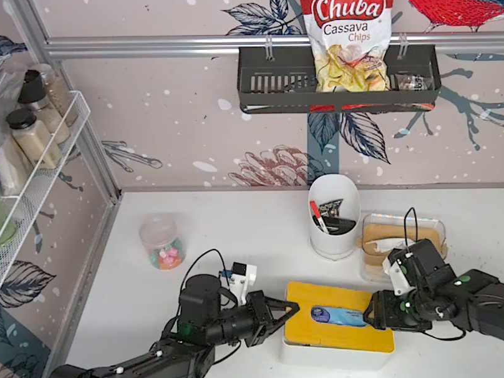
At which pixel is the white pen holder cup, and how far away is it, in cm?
(334, 199), 105.4 cm
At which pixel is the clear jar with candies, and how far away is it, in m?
(164, 239), 1.006 m
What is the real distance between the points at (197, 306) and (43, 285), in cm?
49.3
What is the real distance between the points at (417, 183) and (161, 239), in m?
0.701
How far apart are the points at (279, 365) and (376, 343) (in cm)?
20.8
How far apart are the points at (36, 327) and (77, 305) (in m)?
0.124
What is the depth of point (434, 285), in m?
0.692
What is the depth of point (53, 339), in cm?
100.2
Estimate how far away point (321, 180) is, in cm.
101.8
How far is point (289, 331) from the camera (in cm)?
83.0
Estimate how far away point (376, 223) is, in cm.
105.3
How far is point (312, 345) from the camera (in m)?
0.847
